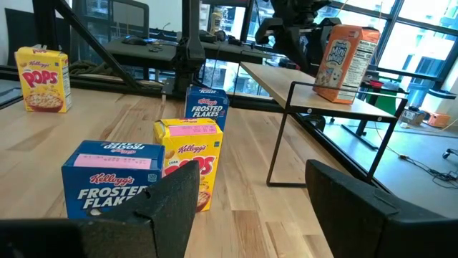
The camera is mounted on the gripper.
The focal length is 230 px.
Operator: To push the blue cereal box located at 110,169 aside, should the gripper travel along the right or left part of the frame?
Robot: left
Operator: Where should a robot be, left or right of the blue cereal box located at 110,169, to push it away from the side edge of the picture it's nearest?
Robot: left
